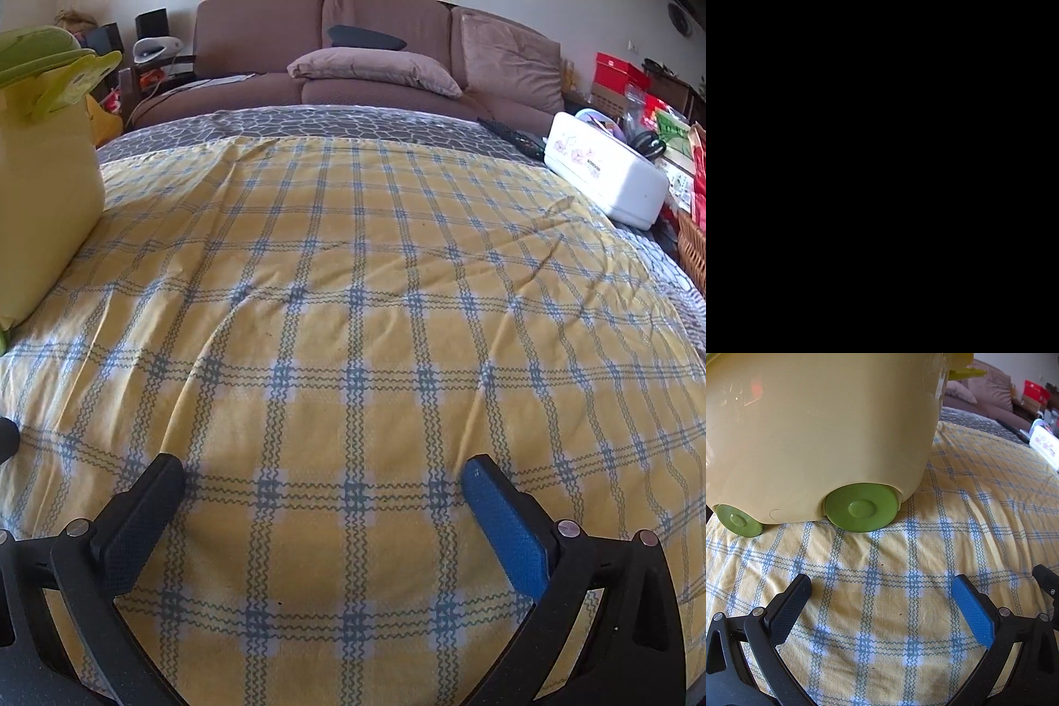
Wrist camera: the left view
> Depth of the spot at pixel (x=396, y=188) from the viewer in meters?
around 0.250 m
> Give the depth of the cloth seen at (x=359, y=327) relative to the camera. (in meters)
around 0.150 m
> Is the spot at pixel (x=536, y=481) more distant from the camera than 0.05 m?
yep
> I want to know how far the spot at pixel (x=566, y=375) is from the camera. (in meters)
around 0.141 m
> I'd like the distance from the camera to the spot at pixel (x=360, y=476). (in meters)
around 0.107 m
> distance from the cloth seen at (x=359, y=327) to the spot at pixel (x=536, y=481) in meters?
around 0.101 m
> does the spot at pixel (x=363, y=118) exceed 0.18 m in distance from the camera
yep
